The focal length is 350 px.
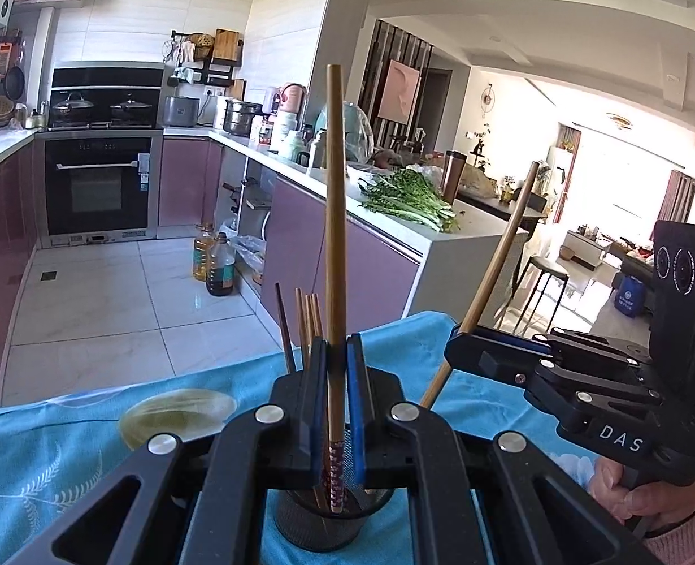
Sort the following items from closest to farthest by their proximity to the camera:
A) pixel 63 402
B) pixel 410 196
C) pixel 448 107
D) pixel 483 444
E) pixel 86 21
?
1. pixel 483 444
2. pixel 63 402
3. pixel 410 196
4. pixel 86 21
5. pixel 448 107

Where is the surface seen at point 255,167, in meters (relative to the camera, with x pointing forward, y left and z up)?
(1.619, 0.457, 0.569)

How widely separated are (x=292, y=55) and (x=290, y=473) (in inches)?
84.58

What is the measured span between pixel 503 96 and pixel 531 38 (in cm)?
175.3

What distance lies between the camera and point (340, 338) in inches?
4.60

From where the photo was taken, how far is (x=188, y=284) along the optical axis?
1.812 m

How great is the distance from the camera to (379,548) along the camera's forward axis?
24.6 cm

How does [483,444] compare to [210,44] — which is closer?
[483,444]

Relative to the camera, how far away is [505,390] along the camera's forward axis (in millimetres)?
473

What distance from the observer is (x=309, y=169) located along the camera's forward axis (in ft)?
4.214

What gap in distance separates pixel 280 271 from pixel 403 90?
2.914 m

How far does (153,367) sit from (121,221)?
48.43 inches

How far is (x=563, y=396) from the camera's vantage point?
11.7 cm

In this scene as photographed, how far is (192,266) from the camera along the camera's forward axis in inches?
77.90

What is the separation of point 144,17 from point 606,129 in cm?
618.3

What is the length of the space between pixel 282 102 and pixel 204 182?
34.04 inches

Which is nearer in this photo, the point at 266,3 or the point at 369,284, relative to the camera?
the point at 369,284

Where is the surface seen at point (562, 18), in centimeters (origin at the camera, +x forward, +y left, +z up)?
(166.4, -166.6, 193.1)

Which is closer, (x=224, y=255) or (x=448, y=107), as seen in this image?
(x=224, y=255)

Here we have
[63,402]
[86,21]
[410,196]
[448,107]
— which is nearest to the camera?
[63,402]

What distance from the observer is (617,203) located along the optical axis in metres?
4.142

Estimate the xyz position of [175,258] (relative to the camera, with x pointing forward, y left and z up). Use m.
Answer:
(2.010, 1.086, 0.141)

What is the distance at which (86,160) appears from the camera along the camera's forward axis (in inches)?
62.35
